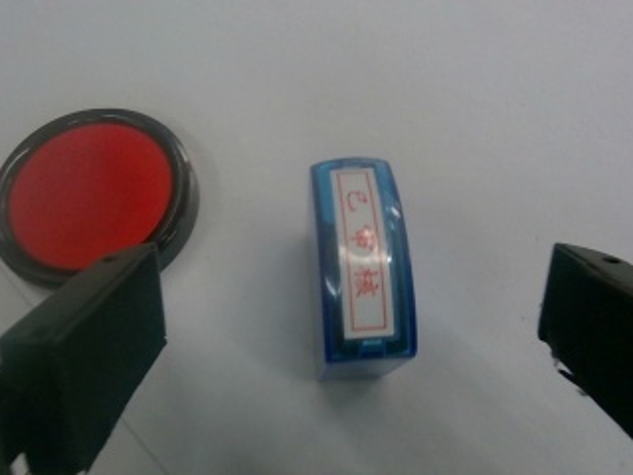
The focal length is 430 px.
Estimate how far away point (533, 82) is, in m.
0.177
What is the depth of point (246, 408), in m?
0.133
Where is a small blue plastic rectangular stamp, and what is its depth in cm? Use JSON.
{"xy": [366, 325], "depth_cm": 8.8}
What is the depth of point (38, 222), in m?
0.143
